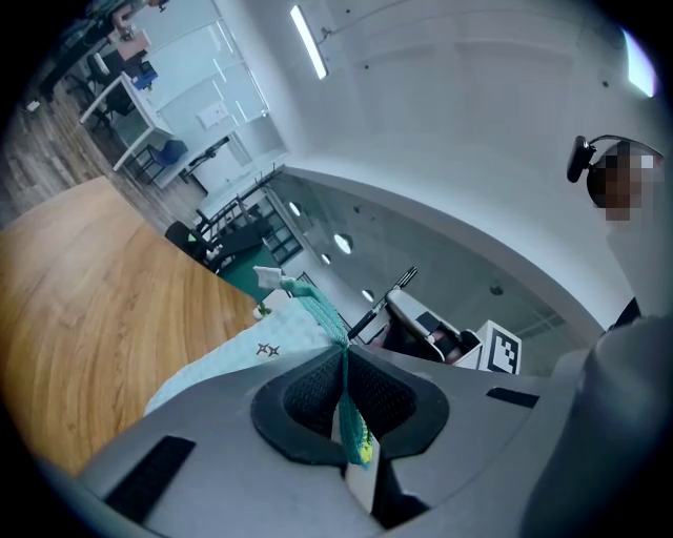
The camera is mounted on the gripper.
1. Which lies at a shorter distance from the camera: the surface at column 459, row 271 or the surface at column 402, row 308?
the surface at column 402, row 308
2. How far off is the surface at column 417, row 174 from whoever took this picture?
1.45 m
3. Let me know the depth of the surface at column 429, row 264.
3.47 m
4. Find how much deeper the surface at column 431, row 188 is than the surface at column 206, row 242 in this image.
0.20 m
